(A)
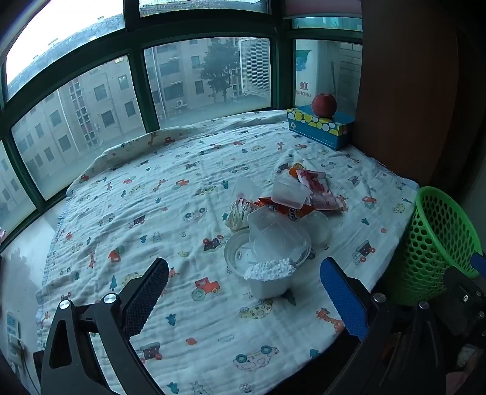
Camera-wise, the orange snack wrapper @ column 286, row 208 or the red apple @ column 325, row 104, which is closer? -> Looking at the orange snack wrapper @ column 286, row 208 and the red apple @ column 325, row 104, what sits nearer the lens is the orange snack wrapper.
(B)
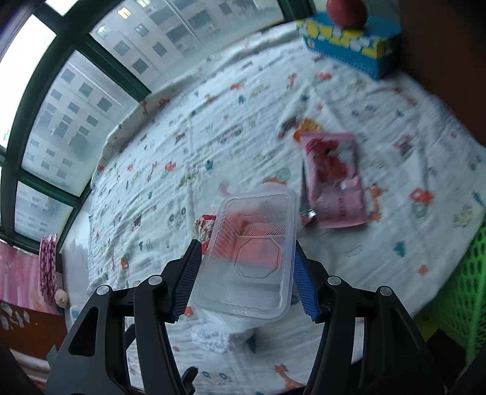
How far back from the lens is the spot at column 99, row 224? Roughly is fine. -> The spot at column 99, row 224 is at a depth of 469 millimeters.
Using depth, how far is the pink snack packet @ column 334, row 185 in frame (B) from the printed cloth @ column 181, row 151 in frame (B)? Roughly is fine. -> The Euclidean distance from the pink snack packet @ column 334, row 185 in frame (B) to the printed cloth @ column 181, row 151 in frame (B) measures 309 millimeters.
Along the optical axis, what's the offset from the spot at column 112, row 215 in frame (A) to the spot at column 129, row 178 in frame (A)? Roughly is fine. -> Along the optical axis, the spot at column 129, row 178 in frame (A) is offset behind the spot at column 112, row 215 in frame (A) by 114 millimeters.
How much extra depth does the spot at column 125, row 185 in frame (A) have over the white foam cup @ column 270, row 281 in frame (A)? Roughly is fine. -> Subtracting the depth of the white foam cup @ column 270, row 281 in frame (A) from that of the spot at column 125, row 185 in frame (A) gives 277 millimeters.
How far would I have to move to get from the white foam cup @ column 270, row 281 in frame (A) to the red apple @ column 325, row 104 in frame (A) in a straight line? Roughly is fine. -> From the white foam cup @ column 270, row 281 in frame (A) to the red apple @ column 325, row 104 in frame (A) it is 541 millimeters.
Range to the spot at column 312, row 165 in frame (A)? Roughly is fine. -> Along the camera's viewing axis, the spot at column 312, row 165 in frame (A) is 452 millimeters out.
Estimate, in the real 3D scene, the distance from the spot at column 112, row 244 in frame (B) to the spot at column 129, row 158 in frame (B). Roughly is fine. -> The real-world distance between the spot at column 112, row 244 in frame (B) and the spot at column 129, row 158 in frame (B) is approximately 266 millimeters.
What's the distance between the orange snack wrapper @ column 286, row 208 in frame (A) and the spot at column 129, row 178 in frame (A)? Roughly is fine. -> The distance separating the orange snack wrapper @ column 286, row 208 in frame (A) and the spot at column 129, row 178 in frame (A) is roughly 481 millimeters.
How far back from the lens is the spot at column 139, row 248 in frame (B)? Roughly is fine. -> Relative to the camera, the spot at column 139, row 248 in frame (B) sits at a depth of 338 millimeters.
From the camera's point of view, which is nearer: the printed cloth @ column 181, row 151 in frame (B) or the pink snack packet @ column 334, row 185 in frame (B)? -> Looking at the printed cloth @ column 181, row 151 in frame (B) and the pink snack packet @ column 334, row 185 in frame (B), the camera sits closer to the pink snack packet.
